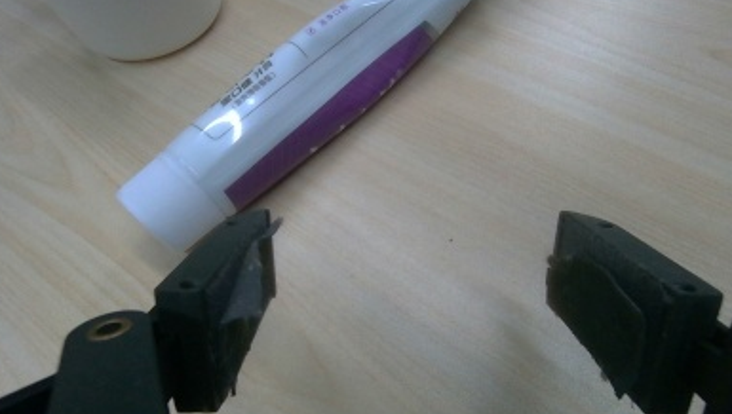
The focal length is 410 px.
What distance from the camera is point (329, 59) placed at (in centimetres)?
14.7

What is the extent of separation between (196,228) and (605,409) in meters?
0.130

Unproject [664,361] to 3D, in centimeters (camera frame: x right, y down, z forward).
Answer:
(4.8, 2.5, 6.4)

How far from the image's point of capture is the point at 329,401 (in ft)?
0.384

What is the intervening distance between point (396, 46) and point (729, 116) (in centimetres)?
12.9

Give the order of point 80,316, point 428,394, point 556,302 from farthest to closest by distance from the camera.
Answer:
1. point 80,316
2. point 428,394
3. point 556,302

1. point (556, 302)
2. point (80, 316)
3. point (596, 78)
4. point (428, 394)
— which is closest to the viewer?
point (556, 302)

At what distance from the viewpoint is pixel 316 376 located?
12.0 cm

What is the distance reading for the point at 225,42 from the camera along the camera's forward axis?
0.649ft

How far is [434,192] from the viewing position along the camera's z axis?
147mm

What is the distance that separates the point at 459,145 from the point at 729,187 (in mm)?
93

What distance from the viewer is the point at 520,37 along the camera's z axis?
0.599 feet

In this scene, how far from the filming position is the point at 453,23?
191mm

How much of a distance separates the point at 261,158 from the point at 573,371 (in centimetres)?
11.3

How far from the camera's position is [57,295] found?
0.141 meters

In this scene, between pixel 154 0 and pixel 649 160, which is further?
pixel 154 0

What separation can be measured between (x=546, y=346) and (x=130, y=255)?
0.140 meters

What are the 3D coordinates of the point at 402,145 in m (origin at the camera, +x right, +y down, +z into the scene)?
(0.014, -0.024, 0.159)

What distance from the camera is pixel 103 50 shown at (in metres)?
0.189

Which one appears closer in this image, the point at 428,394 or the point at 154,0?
the point at 428,394

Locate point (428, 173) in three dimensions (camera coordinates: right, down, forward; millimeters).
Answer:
(23, -12, 151)

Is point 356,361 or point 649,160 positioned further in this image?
point 649,160

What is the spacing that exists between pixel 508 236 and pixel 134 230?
0.132 meters
